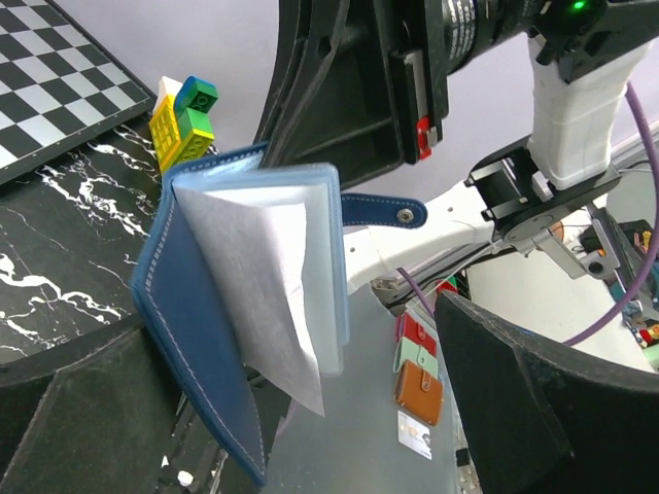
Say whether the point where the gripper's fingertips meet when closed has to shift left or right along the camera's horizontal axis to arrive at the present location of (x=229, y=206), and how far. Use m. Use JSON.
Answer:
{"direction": "left", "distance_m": 0.030}

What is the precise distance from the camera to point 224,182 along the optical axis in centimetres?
15.3

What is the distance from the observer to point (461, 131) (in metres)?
0.653

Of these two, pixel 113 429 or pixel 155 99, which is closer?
pixel 113 429

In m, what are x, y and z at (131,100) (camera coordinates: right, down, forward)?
(-0.282, -0.222, 0.590)

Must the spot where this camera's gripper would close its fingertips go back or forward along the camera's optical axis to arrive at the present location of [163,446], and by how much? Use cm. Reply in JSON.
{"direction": "back", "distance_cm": 3.2}

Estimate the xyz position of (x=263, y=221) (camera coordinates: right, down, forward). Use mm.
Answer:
(-19, -9, 133)

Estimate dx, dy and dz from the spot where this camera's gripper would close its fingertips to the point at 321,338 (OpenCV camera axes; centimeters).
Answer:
(0.2, 1.8, 1.5)

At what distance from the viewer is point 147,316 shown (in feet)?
0.311

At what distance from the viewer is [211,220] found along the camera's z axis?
0.143 meters

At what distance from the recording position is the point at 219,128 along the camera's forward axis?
2.314 ft

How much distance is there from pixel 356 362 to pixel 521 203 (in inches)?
14.66

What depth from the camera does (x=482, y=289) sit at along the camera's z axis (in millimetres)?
3289

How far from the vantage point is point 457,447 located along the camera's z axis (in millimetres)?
750

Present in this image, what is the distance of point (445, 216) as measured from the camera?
0.456 m

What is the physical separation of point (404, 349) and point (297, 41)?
0.656 metres

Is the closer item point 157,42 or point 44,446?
point 44,446

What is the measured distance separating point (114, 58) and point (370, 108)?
0.590m

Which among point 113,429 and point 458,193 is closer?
point 113,429

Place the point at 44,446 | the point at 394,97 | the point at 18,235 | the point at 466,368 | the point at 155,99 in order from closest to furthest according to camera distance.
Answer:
the point at 44,446 → the point at 466,368 → the point at 394,97 → the point at 18,235 → the point at 155,99

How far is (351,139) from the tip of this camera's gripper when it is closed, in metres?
0.084

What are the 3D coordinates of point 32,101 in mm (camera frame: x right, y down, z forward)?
(-341, -176, 469)

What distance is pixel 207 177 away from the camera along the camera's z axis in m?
0.157

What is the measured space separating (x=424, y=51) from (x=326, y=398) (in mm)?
512

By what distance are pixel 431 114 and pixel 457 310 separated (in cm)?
9.9

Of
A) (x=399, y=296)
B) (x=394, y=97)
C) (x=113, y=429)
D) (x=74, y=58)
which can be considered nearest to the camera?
(x=113, y=429)

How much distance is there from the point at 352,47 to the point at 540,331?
113.70 inches
